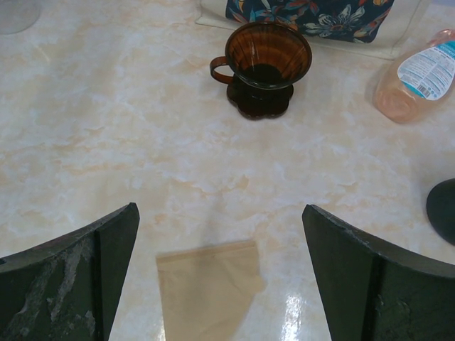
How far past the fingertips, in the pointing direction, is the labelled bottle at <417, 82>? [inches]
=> roughly 9.7 in
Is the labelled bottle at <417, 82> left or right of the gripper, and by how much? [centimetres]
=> 25.7 cm right
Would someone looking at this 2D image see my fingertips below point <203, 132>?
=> yes
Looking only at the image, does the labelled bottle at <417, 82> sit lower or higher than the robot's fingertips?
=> higher
